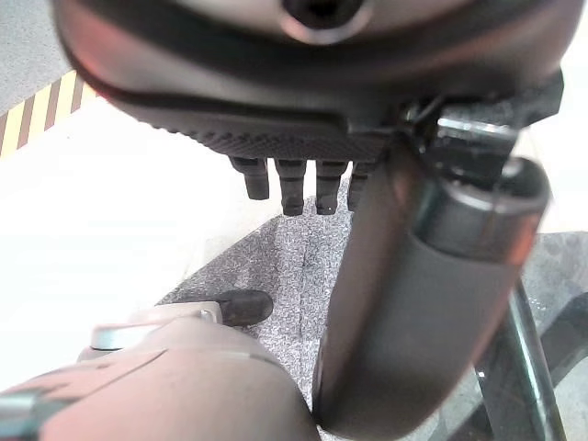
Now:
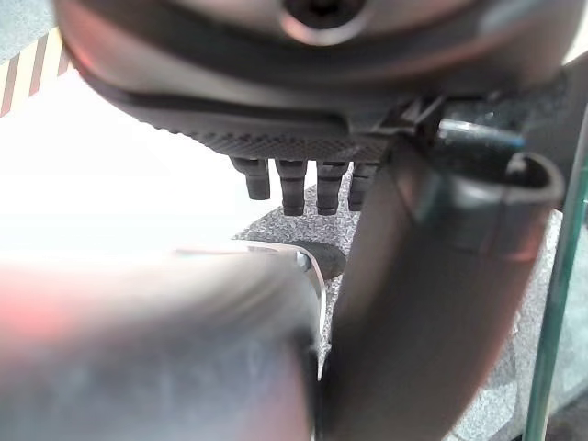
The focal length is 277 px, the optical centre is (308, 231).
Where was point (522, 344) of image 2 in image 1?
hidden
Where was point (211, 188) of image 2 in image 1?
[141, 254]
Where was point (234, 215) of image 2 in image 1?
[165, 276]
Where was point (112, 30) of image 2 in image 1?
on the gripper
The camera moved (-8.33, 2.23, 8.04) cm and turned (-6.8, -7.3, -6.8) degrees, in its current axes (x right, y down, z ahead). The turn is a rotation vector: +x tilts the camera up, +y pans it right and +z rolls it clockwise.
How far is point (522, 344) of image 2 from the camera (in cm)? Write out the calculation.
Same point in image 1: hidden, so can't triangulate
Estimated depth: about 55.9 cm
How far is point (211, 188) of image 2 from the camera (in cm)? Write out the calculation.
Same point in image 1: (141, 254)
Lens distortion: small
Without the rotation = (141, 254) rotated by (6.8, 7.3, 6.8) degrees = (186, 204)
Shift in x = 186 - 211 = -25 px
Pixels from centre = 186 - 308 = -122 px
Depth = (focal length * move right - pixels from centre * move ahead) / shift = (277 * (-8.33) - (-122) * 8.04) / (-25) = (-2307.41 - (-980.88)) / (-25) = -1326.53 / (-25) = 53.1 cm
